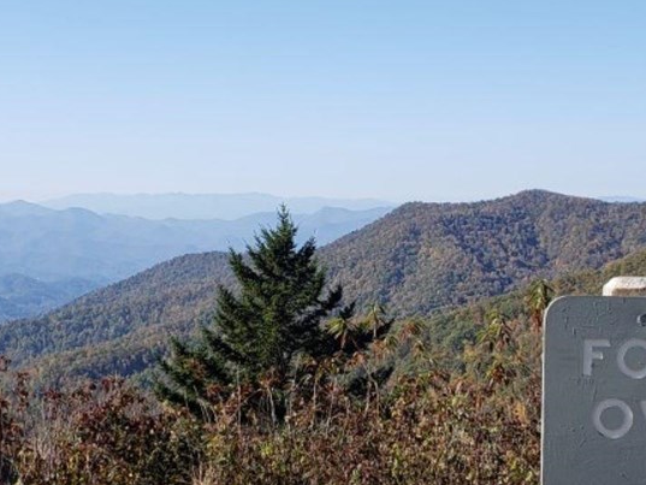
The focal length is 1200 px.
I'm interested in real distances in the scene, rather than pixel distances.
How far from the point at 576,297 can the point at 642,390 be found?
0.92 ft

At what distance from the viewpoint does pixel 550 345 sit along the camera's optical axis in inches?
114

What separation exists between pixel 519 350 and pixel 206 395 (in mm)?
2332

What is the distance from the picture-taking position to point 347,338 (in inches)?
1154

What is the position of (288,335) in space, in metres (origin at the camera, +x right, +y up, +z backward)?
(-1.18, -3.27, -41.97)

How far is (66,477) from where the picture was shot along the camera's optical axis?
818 centimetres

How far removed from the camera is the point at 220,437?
8.02m

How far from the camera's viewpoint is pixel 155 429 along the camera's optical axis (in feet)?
27.5

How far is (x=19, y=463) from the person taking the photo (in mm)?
8309

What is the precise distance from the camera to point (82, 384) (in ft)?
29.3

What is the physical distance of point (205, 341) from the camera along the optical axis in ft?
145

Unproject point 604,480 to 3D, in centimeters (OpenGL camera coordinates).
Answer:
(69, -58, -285)

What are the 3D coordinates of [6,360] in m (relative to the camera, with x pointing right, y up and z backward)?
(-2.34, -0.89, -9.09)

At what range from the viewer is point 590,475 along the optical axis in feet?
9.37
